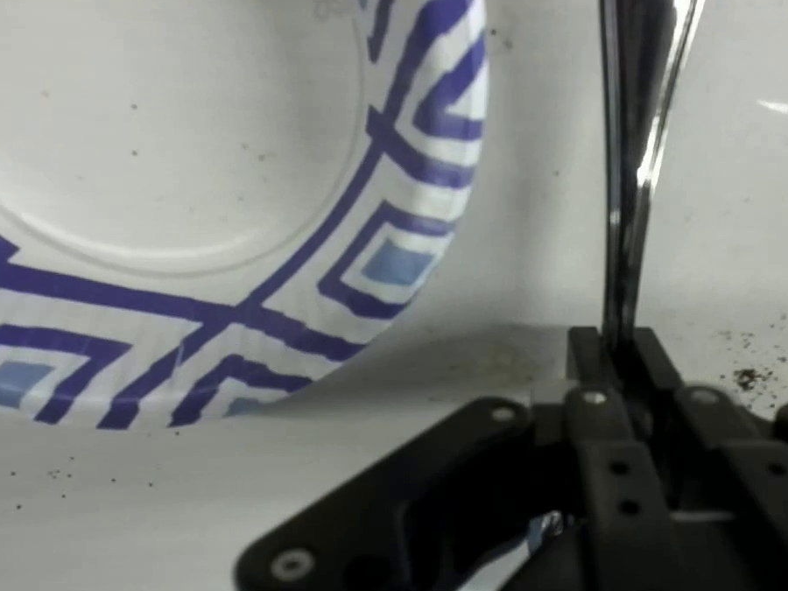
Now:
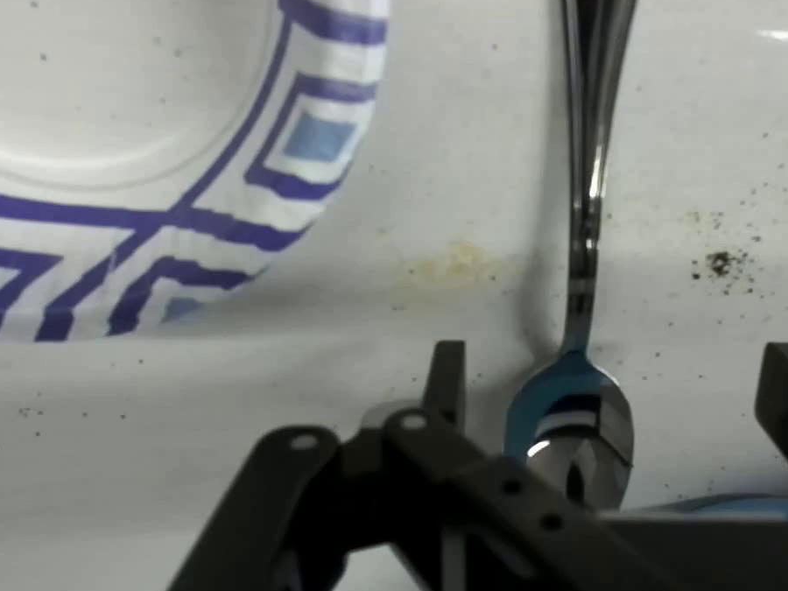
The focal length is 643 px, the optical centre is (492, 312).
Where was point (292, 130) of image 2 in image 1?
[373, 253]
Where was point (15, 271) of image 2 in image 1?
[85, 358]
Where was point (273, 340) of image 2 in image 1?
[310, 421]
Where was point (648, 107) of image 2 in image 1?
[693, 235]
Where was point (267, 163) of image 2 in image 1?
[343, 278]
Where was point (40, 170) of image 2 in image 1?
[113, 254]
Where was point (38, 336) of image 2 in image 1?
[101, 424]
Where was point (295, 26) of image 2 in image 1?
[385, 157]
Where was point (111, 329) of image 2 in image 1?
[173, 421]
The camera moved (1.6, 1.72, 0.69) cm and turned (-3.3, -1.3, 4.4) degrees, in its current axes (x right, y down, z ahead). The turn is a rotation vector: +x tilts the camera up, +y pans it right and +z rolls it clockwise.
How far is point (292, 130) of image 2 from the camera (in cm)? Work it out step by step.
In image 1: (373, 253)
Lens distortion: small
Corrected for the turn = (373, 253) rotated by (3.3, 1.3, -4.4) degrees = (382, 225)
Disparity in y = 225 - 130 = 95 px
Pixels from centre = 225 - 312 = -87 px
Depth = (focal length * move down - pixels from centre * move ahead) / disparity = (643 * 1.72 - (-87) * 0.69) / 95 = (1105.96 - (-60.03)) / 95 = 1165.99 / 95 = 12.3 cm
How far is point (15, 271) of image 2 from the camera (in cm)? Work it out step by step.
In image 1: (85, 358)
Lens distortion: small
Corrected for the turn = (85, 358) rotated by (3.3, 1.3, -4.4) degrees = (110, 351)
Disparity in x = 110 - 15 = 95 px
Pixels from centre = 110 - 492 = -382 px
Depth = (focal length * move right - pixels from centre * move ahead) / disparity = (643 * 1.6 - (-382) * 0.69) / 95 = (1028.8 - (-263.58)) / 95 = 1292.38 / 95 = 13.6 cm
